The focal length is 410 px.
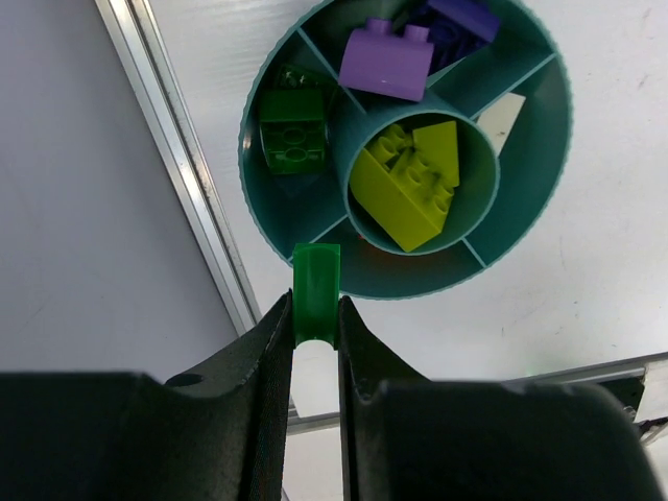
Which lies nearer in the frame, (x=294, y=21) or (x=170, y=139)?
(x=294, y=21)

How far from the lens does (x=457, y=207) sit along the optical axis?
186mm

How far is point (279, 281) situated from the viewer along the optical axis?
0.33m

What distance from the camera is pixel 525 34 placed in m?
0.17

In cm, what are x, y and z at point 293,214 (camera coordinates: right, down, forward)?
(-2.2, -2.2, 23.0)

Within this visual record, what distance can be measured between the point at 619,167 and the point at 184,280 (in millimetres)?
333

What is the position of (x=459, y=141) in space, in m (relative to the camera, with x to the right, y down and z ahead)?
(0.058, -0.051, 0.186)

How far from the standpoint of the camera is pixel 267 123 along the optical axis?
0.19 meters

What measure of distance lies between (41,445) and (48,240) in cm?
18.7

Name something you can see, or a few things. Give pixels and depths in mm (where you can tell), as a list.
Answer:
- teal bowl [261,94]
- dark green brick [294,130]: 196 mm

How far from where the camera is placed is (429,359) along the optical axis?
1.274 ft

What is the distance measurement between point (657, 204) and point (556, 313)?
118 mm

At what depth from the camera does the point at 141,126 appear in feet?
0.93

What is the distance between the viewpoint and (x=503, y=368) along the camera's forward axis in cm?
40.3

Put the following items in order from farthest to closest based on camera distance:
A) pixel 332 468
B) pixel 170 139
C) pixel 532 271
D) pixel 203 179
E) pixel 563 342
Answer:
pixel 332 468 > pixel 563 342 > pixel 532 271 > pixel 203 179 > pixel 170 139

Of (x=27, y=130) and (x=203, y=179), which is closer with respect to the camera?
(x=27, y=130)

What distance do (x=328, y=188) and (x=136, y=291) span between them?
0.434ft

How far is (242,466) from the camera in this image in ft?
0.21
